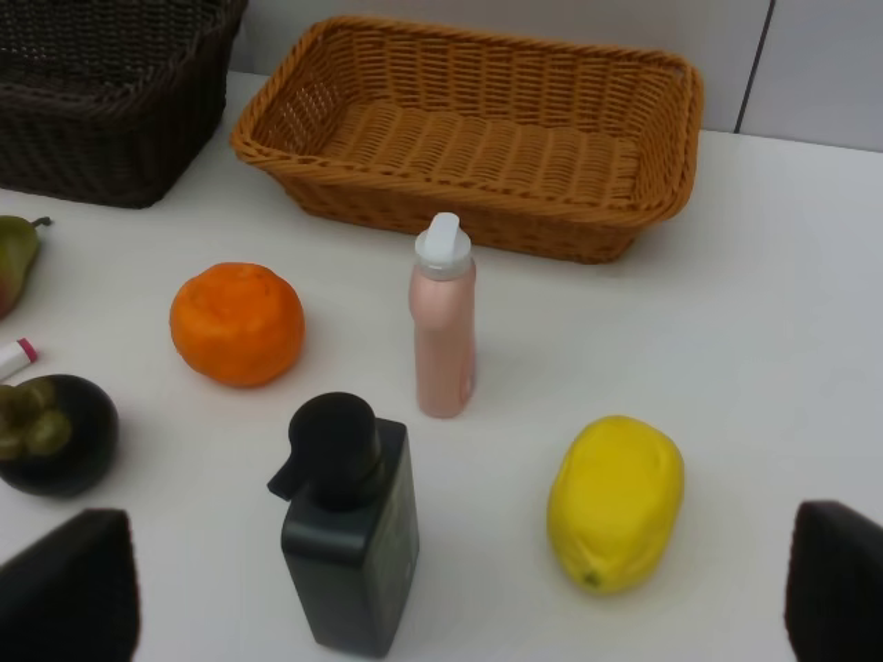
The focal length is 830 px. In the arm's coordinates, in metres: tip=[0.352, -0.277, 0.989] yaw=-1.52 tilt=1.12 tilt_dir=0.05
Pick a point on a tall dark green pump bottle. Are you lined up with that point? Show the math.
Tall dark green pump bottle: at (353, 552)
Going straight down, the gripper lands: below the picture
Offset right in the picture ≈ -0.035 m
Offset up in the picture ≈ 0.087 m
Picture right, in the arm's axes = (cos(yaw), sin(yaw)) = (cos(-1.52), sin(-1.52)) = (0.051, -0.999)
Picture up, in the arm's axes = (-sin(yaw), cos(yaw)) = (0.999, 0.051)
Move = offset right * picture right + offset up * picture up = -0.035 * (0.051, -0.999) + 0.087 * (0.999, 0.051) = (0.085, 0.039) m
Target = tip + move = (0.352, -0.277) + (0.085, 0.039) = (0.437, -0.238) m
Distance to move = sqrt(0.085^2 + 0.039^2) = 0.094 m
Lined up (within 0.02 m)? 0.094 >= 0.02, so no
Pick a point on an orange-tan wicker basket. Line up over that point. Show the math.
Orange-tan wicker basket: at (609, 228)
Going straight down, the gripper lands: below the picture
Offset right in the picture ≈ 0.100 m
Offset up in the picture ≈ 0.326 m
Picture right, in the arm's axes = (cos(yaw), sin(yaw)) = (cos(-1.52), sin(-1.52)) = (0.051, -0.999)
Picture up, in the arm's axes = (-sin(yaw), cos(yaw)) = (0.999, 0.051)
Move = offset right * picture right + offset up * picture up = 0.100 * (0.051, -0.999) + 0.326 * (0.999, 0.051) = (0.331, -0.083) m
Target = tip + move = (0.352, -0.277) + (0.331, -0.083) = (0.683, -0.360) m
Distance to move = sqrt(0.331^2 + (-0.083)^2) = 0.341 m
Lined up to begin with (within 0.02 m)? 0.341 >= 0.02, so no
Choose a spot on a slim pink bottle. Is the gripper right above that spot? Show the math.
Slim pink bottle: at (444, 339)
Going straight down, the gripper lands: below the picture
Offset right in the picture ≈ -0.001 m
Offset up in the picture ≈ 0.222 m
Picture right, in the arm's axes = (cos(yaw), sin(yaw)) = (cos(-1.52), sin(-1.52)) = (0.051, -0.999)
Picture up, in the arm's axes = (-sin(yaw), cos(yaw)) = (0.999, 0.051)
Move = offset right * picture right + offset up * picture up = -0.001 * (0.051, -0.999) + 0.222 * (0.999, 0.051) = (0.222, 0.012) m
Target = tip + move = (0.352, -0.277) + (0.222, 0.012) = (0.574, -0.265) m
Distance to move = sqrt(0.222^2 + 0.012^2) = 0.222 m
Lined up (within 0.02 m)? 0.222 >= 0.02, so no
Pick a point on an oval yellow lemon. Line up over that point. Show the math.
Oval yellow lemon: at (617, 504)
Going straight down, the gripper lands: below the picture
Offset right in the picture ≈ 0.076 m
Offset up in the picture ≈ 0.133 m
Picture right, in the arm's axes = (cos(yaw), sin(yaw)) = (cos(-1.52), sin(-1.52)) = (0.051, -0.999)
Picture up, in the arm's axes = (-sin(yaw), cos(yaw)) = (0.999, 0.051)
Move = offset right * picture right + offset up * picture up = 0.076 * (0.051, -0.999) + 0.133 * (0.999, 0.051) = (0.137, -0.069) m
Target = tip + move = (0.352, -0.277) + (0.137, -0.069) = (0.489, -0.346) m
Distance to move = sqrt(0.137^2 + (-0.069)^2) = 0.153 m
Lined up to begin with (within 0.02 m)? 0.153 >= 0.02, so no
